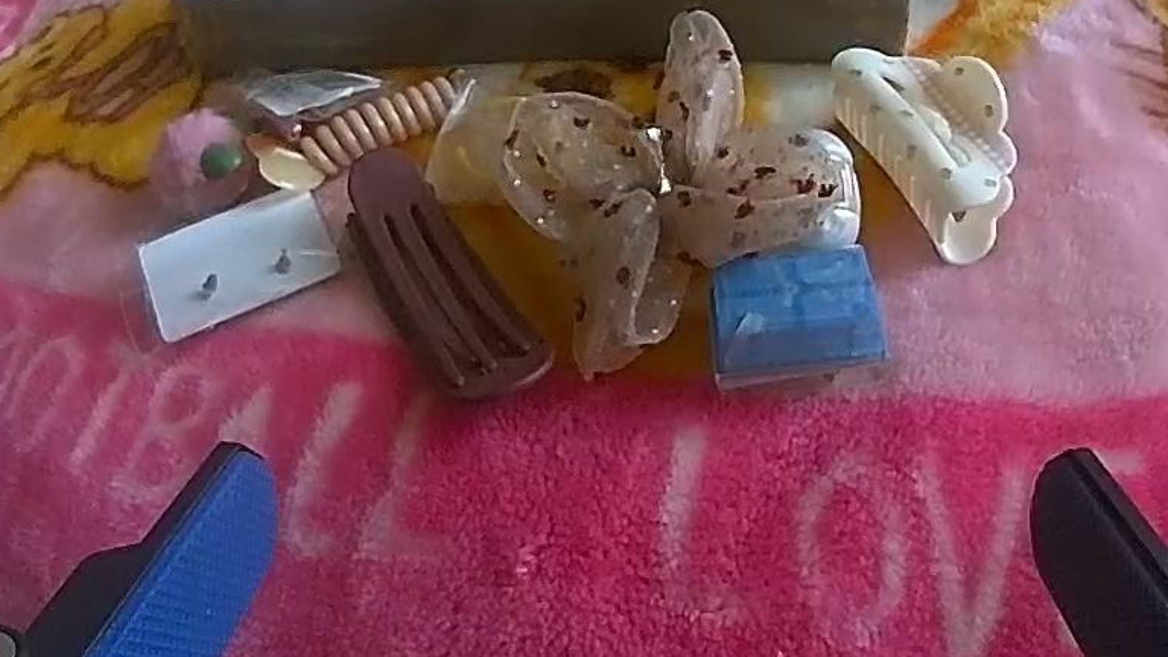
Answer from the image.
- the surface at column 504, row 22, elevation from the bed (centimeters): 2
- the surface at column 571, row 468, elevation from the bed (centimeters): 0
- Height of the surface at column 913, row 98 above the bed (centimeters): 2
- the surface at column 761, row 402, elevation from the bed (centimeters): 0
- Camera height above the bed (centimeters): 20
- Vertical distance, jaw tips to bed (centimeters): 9
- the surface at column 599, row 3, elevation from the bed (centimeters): 3
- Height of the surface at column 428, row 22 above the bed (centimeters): 2
